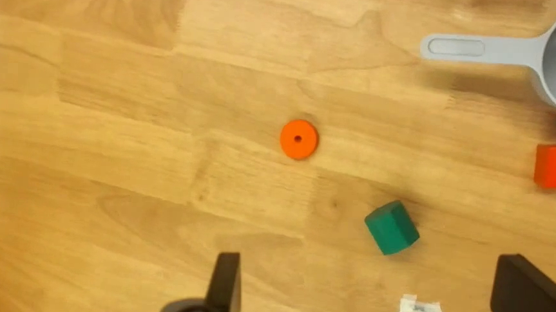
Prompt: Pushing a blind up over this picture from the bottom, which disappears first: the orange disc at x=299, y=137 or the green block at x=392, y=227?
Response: The green block.

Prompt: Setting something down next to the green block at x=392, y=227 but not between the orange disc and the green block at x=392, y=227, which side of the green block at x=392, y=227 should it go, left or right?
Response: Right.

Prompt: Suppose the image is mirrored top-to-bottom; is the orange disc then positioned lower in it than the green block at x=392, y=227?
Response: Yes.

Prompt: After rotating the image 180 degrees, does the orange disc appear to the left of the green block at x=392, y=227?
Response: No.

